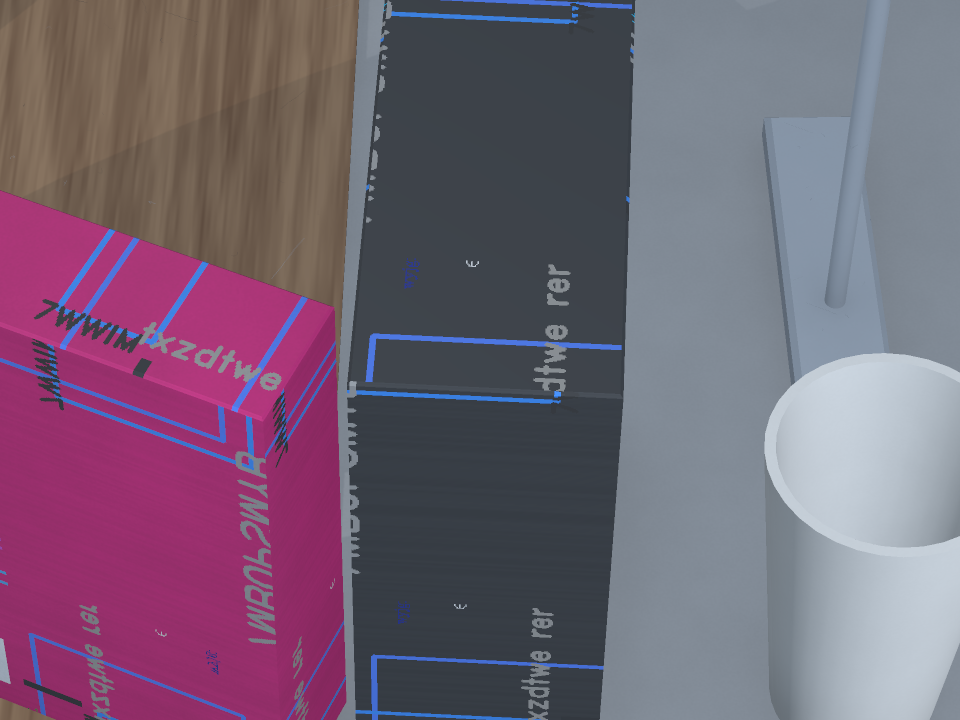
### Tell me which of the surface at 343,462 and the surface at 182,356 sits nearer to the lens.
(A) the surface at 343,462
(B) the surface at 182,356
B

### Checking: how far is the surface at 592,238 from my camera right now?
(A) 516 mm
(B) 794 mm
B

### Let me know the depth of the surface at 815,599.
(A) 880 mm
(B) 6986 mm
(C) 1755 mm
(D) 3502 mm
A

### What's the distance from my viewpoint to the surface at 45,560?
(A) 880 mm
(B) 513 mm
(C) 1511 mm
A

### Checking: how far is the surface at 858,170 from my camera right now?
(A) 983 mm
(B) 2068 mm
A

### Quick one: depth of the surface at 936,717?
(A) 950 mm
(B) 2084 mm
A

